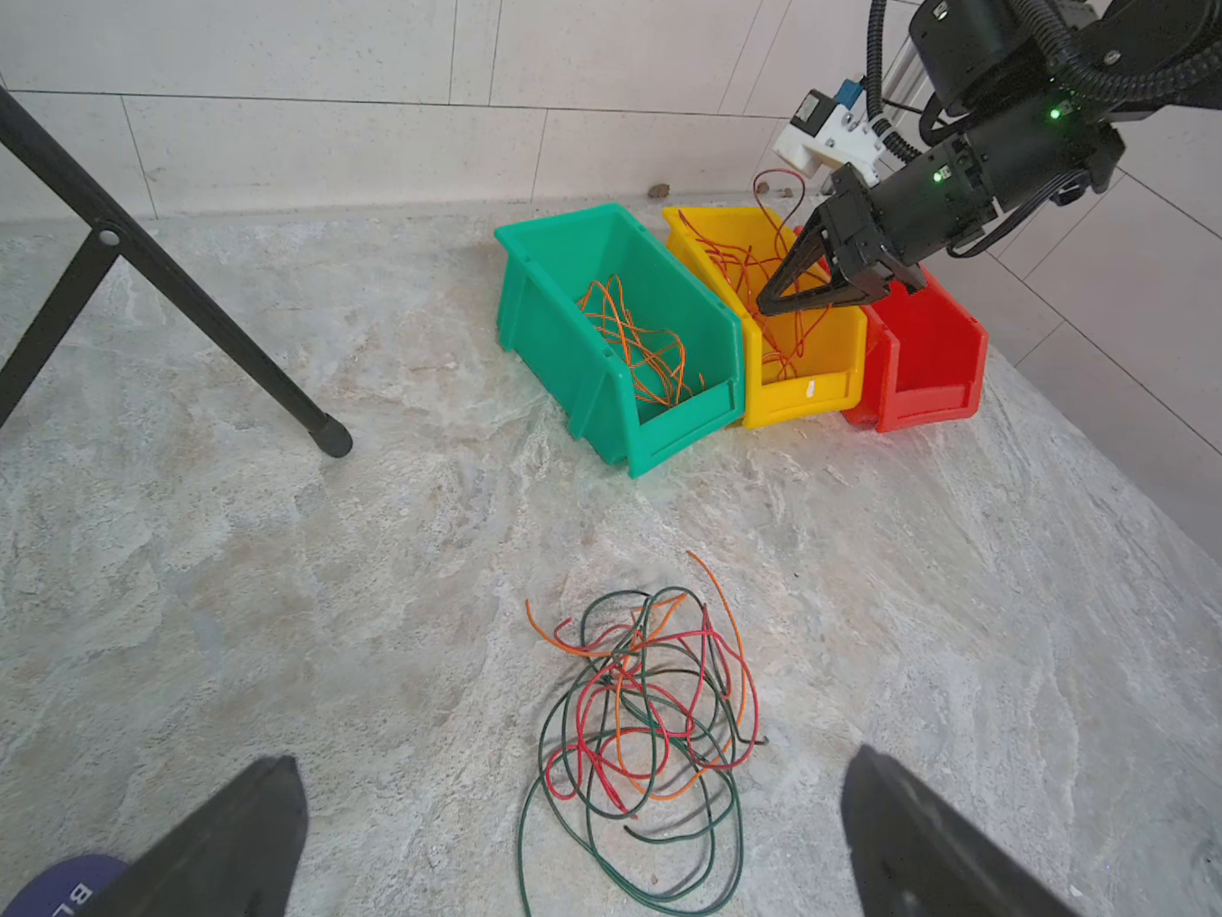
Would a gripper entering from the right border of the photo reach the yellow bin at <815, 384> sooner than one entering from the left border?
1. no 2. yes
2. yes

Which way, right or left, should you tell someone standing behind the camera and facing the same way to turn so the yellow bin at <815, 384> is straight ahead?
1. left 2. right
2. right

